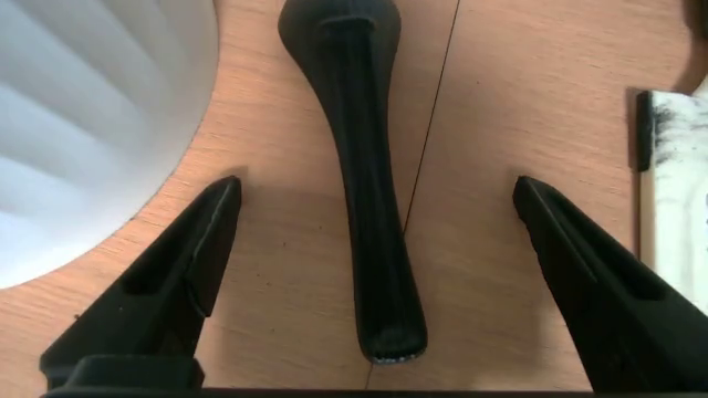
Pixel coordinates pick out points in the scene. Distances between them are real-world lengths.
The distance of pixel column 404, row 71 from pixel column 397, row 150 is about 3.3 cm.
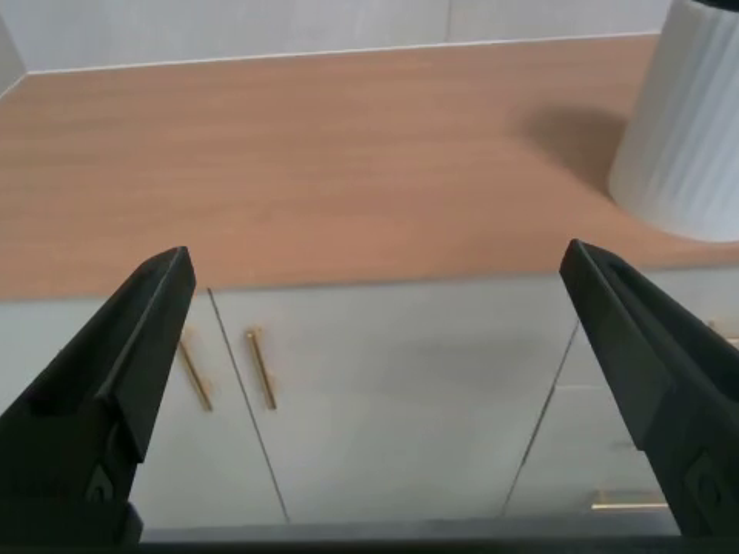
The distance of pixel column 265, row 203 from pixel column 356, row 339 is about 18.5 cm.
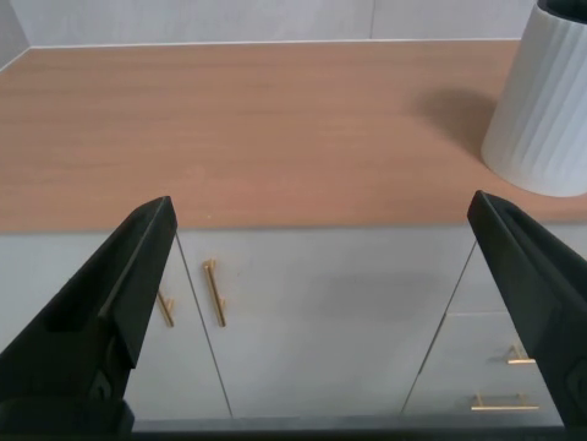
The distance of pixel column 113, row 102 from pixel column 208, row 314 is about 41.2 cm.
